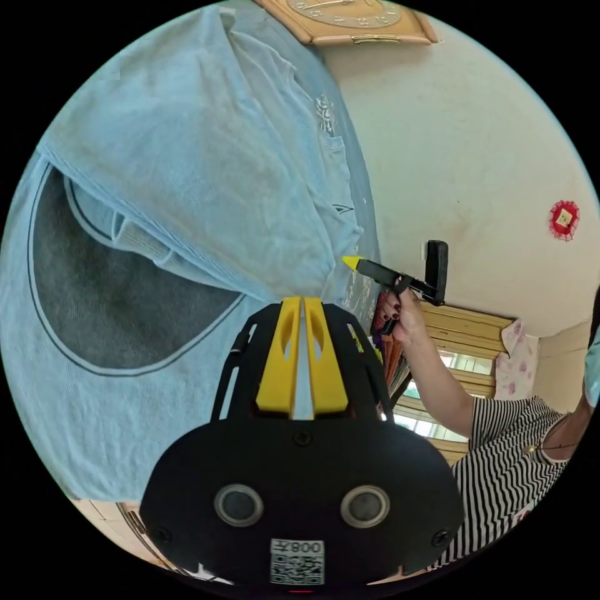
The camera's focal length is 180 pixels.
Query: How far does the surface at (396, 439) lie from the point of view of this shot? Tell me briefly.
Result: Looking through the camera, the surface at (396, 439) is about 43 millimeters away.
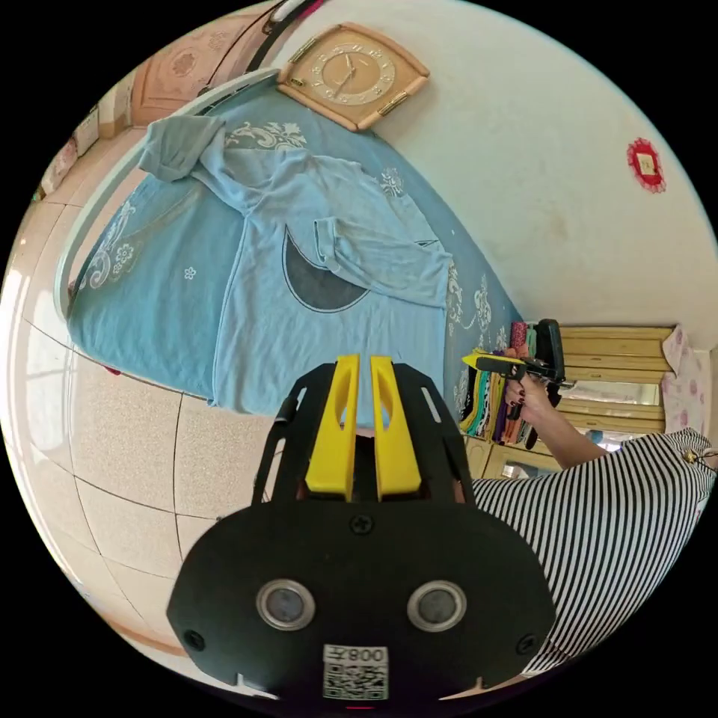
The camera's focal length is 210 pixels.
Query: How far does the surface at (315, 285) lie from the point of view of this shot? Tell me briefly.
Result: Looking through the camera, the surface at (315, 285) is about 386 millimeters away.
